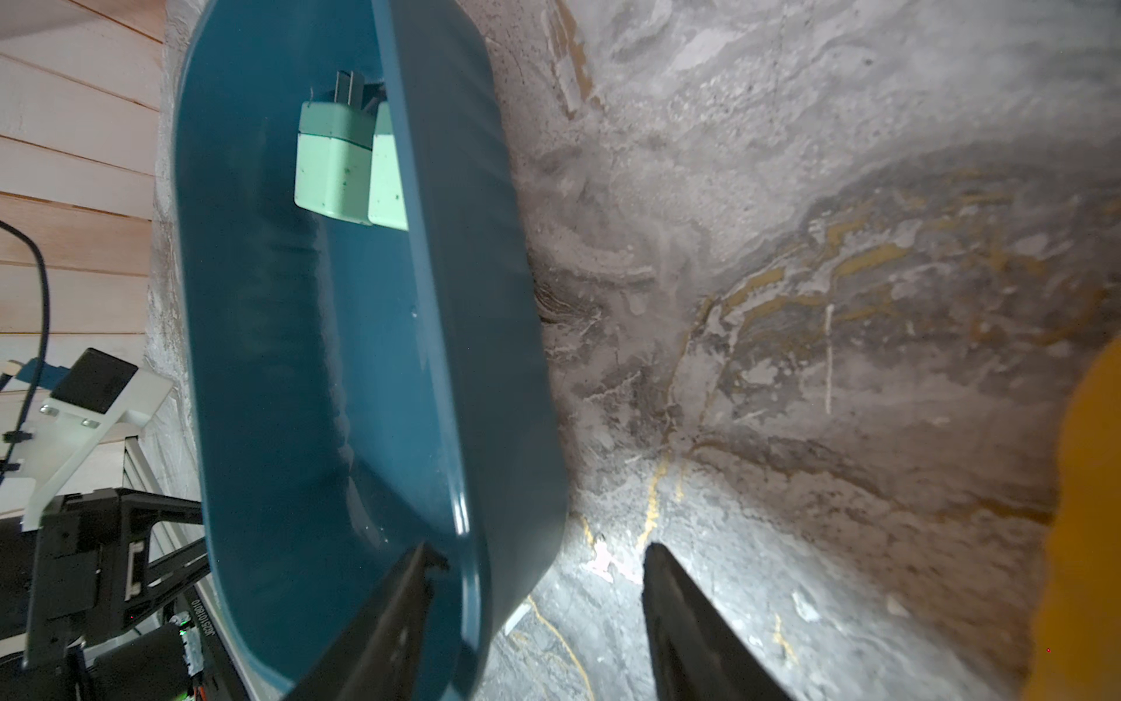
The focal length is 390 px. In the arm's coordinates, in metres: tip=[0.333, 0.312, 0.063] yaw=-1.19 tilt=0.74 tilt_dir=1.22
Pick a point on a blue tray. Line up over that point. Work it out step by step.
Blue tray: pixel (375, 419)
Spot straight below the gripper: (622, 507)
Gap right in the picture ~ -0.131 m
Gap up in the picture ~ 0.016 m
Picture right, in the arm's axes = (cos(yaw), sin(yaw)) = (cos(-1.19), sin(-1.19)) = (0.372, -0.928)
Picture up, in the arm's axes = (-sin(yaw), cos(yaw)) = (0.928, 0.372)
Move = gap right * picture right + gap up * picture up = -0.131 * (0.372, -0.928) + 0.016 * (0.928, 0.372) = (-0.034, 0.128) m
Goal = tip + move = (0.333, 0.312) + (-0.034, 0.128) = (0.299, 0.440) m
Length of the move = sqrt((-0.034)**2 + 0.128**2) = 0.132 m
Lined up before moving (within 0.02 m)? 0.132 >= 0.02, so no
